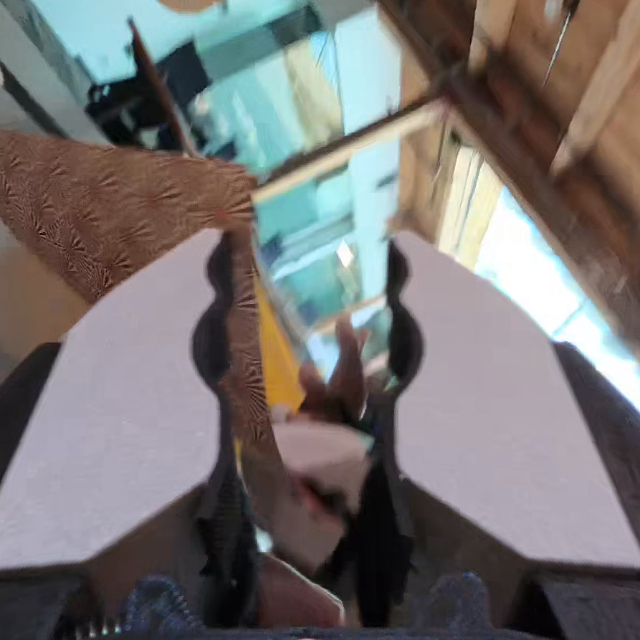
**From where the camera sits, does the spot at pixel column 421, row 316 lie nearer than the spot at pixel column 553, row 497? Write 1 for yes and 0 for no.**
0

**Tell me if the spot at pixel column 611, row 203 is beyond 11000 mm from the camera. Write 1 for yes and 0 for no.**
0

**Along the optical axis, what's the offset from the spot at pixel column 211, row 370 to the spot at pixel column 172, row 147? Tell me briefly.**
2503 mm, approximately.

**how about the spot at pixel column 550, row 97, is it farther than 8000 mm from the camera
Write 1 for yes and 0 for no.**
0

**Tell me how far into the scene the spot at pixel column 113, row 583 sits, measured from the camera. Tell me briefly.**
Roughly 65 mm from the viewpoint.

